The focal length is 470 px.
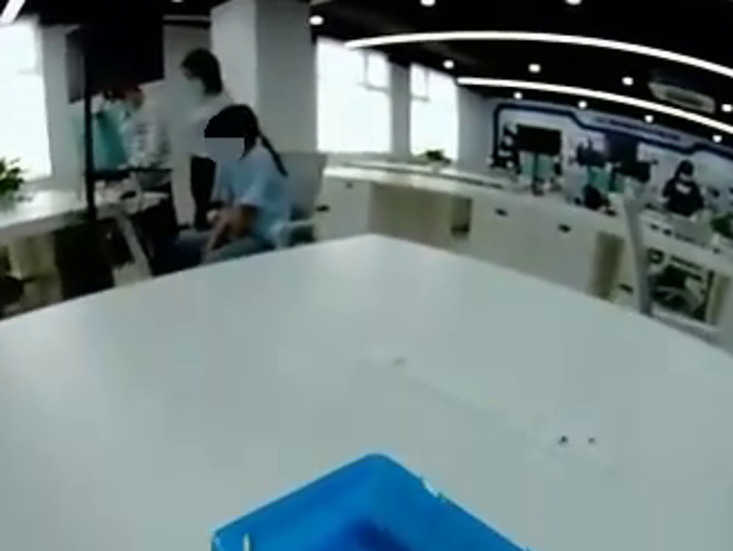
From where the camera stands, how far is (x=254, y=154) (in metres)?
2.058

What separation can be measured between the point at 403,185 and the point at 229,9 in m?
2.155

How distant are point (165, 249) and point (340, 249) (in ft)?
5.069

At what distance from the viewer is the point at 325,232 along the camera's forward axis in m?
3.325

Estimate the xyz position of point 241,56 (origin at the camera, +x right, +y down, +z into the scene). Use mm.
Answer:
(-917, -1875, 3564)

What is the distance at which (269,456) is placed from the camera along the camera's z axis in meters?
0.343

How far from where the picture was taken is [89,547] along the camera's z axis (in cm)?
22.2

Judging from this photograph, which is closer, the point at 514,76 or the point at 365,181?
the point at 365,181

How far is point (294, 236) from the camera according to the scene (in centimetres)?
218.4

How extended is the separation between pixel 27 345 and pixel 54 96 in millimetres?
4100

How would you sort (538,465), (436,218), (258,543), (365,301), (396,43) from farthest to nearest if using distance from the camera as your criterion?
(396,43)
(436,218)
(365,301)
(538,465)
(258,543)

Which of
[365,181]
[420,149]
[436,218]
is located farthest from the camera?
[420,149]

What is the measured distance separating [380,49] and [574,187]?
111.48 inches

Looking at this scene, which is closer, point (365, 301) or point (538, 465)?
point (538, 465)

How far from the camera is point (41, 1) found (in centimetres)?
300.5

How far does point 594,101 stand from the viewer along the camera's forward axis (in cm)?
539.9

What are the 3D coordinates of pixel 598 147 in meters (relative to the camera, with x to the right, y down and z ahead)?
(2.904, -1.656, 5.167)

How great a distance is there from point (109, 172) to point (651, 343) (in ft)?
5.603

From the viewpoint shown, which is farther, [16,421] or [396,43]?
[396,43]

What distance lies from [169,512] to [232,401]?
0.501 ft

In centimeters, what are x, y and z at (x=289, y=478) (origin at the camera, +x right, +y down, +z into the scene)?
(-5.3, 15.0, 32.2)

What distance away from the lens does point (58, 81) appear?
11.134 ft

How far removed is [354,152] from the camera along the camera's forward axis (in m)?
5.606
